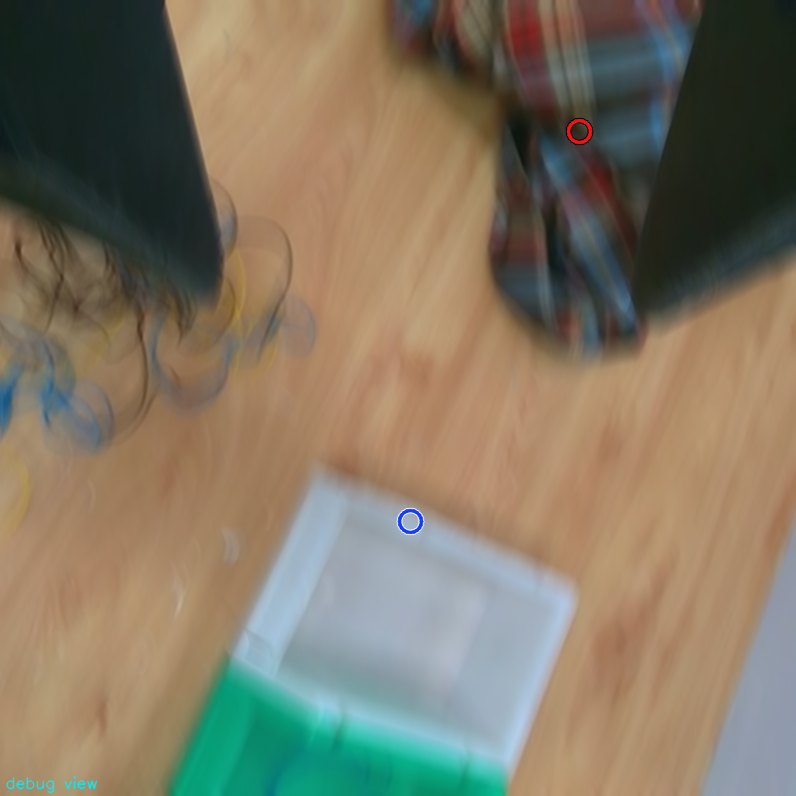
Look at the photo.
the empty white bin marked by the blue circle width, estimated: 4.7 inches
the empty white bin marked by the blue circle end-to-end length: 7.3 inches
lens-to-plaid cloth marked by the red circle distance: 18.2 inches
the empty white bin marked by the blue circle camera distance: 16.0 inches
